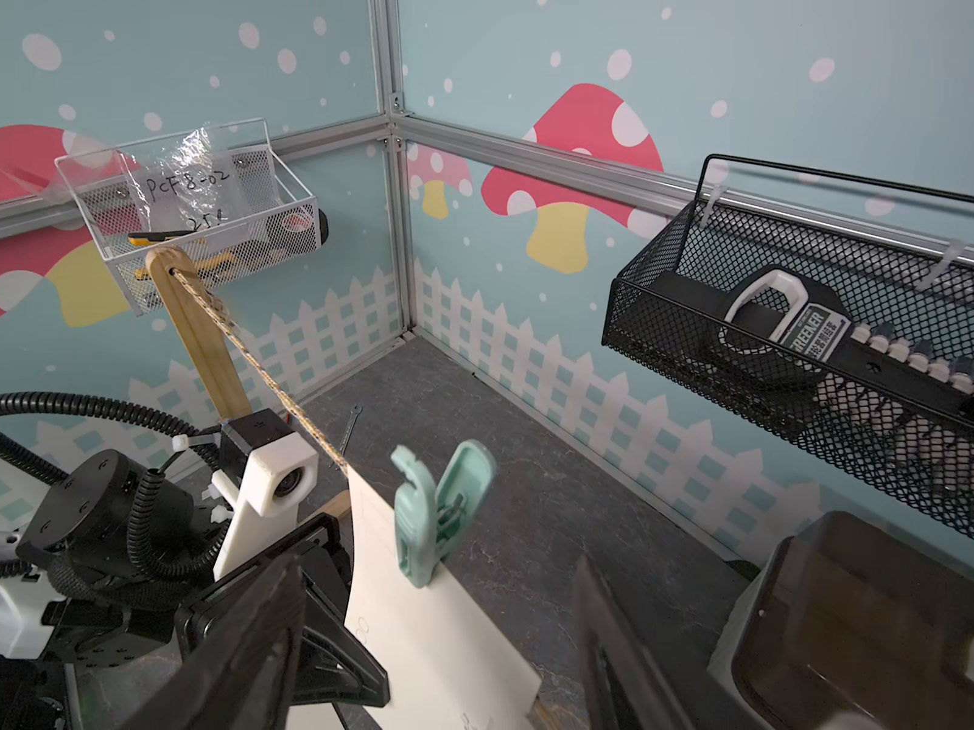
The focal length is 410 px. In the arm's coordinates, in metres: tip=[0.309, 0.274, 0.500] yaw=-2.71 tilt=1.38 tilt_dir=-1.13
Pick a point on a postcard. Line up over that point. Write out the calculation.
Postcard: pixel (427, 631)
Going straight down, the gripper lands at: (437, 720)
Offset right in the image ≈ -0.005 m
Offset up in the image ≈ 0.023 m
Image right, in the arm's axes = (cos(yaw), sin(yaw)) = (cos(-2.71), sin(-2.71)) = (-0.908, -0.418)
Image up, in the arm's axes = (-sin(yaw), cos(yaw)) = (0.418, -0.908)
Move = offset right · image right + offset up · image up = -0.005 · (-0.908, -0.418) + 0.023 · (0.418, -0.908) = (0.014, -0.019) m
Goal = tip + move = (0.309, 0.274) + (0.014, -0.019) = (0.323, 0.255) m
Distance to move = √(0.014² + (-0.019)²) = 0.024 m
Lined up before moving (within 0.02 m)? 0.024 ≥ 0.02, so no
